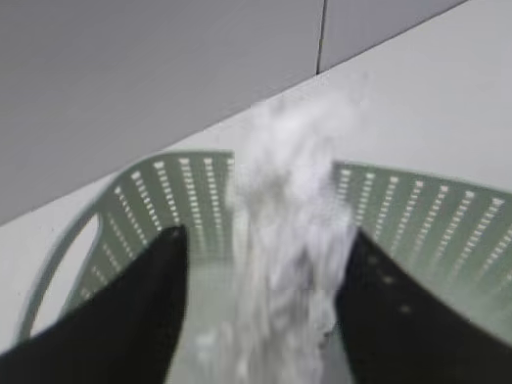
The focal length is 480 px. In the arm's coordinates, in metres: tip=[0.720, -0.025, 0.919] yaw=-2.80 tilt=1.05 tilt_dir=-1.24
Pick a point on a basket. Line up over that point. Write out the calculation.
Basket: at (446, 226)
Where the gripper would land: below the picture
Offset right in the picture ~ 0.091 m
Offset up in the picture ~ 0.063 m
Picture right, in the arm's axes = (cos(yaw), sin(yaw)) = (cos(-2.80), sin(-2.80)) = (-0.942, -0.335)
Picture up, in the arm's axes = (-sin(yaw), cos(yaw)) = (0.335, -0.942)
Move = offset right * picture right + offset up * picture up = 0.091 * (-0.942, -0.335) + 0.063 * (0.335, -0.942) = (-0.065, -0.090) m
New position = tip + move = (0.720, -0.025) + (-0.065, -0.090) = (0.655, -0.115) m
Length of the move = sqrt((-0.065)**2 + (-0.090)**2) = 0.111 m
Lined up already (within 0.02 m)? 0.111 >= 0.02, so no
